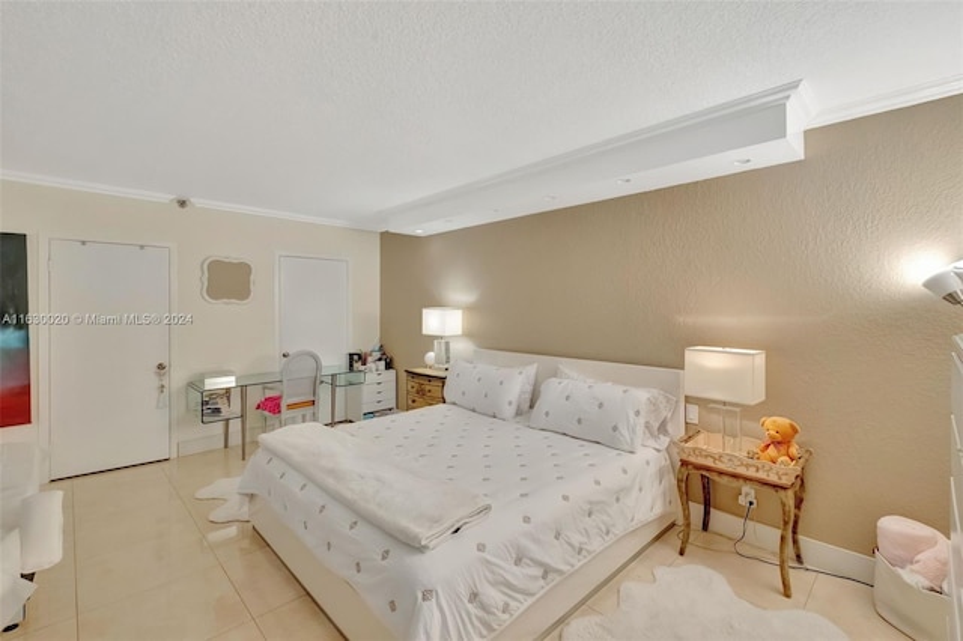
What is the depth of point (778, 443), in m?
2.383
